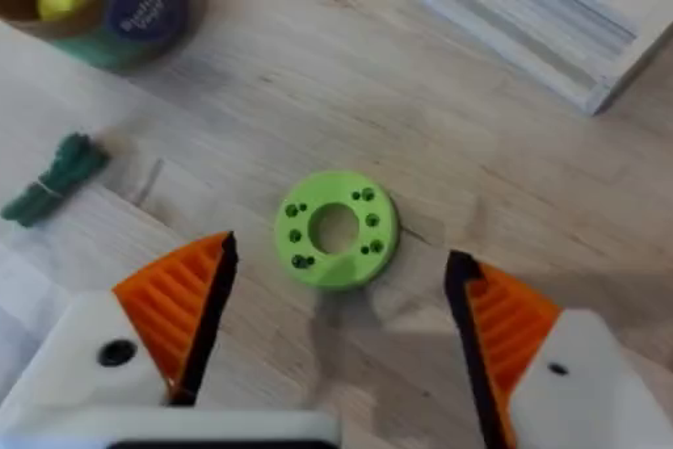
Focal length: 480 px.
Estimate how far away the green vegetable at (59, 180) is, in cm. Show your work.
True size ≈ 9.5 cm
Edges: (21, 225), (93, 142)
Apparent size = √((93 − 21)² + (225 − 142)²) = 110 px
Distance = focal length × true size / apparent size = 480 × 9.5 / 110 = 41.5 cm
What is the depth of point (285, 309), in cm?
36.1
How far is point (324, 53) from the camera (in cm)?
39.2
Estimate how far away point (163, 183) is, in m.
0.41
